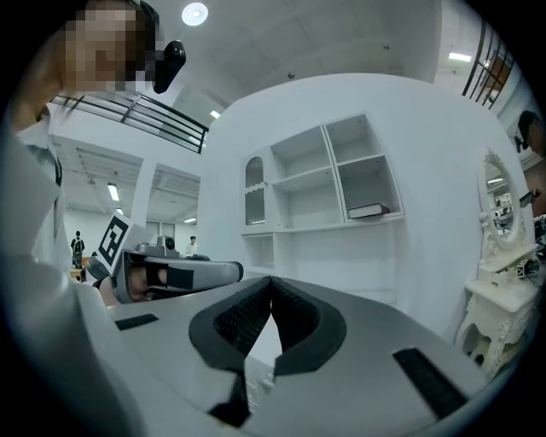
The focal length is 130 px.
Query: How far into the scene is pixel <350, 152>, counting from the camera? Use cm. A rough figure will do.
Result: 83
Query: How much distance separates the camera from pixel <165, 224>? Use cm. A rough figure will do.
Result: 475
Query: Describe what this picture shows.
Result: A fisheye view past a gripper's dark jaws shows a white shelving unit against a pale wall, an ornate white dressing table with a mirror on the right, and a person close by on the left.
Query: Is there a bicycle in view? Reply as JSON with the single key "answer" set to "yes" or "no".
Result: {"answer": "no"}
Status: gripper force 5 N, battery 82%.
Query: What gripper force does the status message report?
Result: The reported gripper force is 5 N.
Query: When you look at this photo, can you tell me which of the two, the book near <368, 210> or pixel <197, 129>, is positioned farther away from the camera that took it?
Result: pixel <197, 129>
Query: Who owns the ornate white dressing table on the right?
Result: The photo can't show who owns the dressing table.
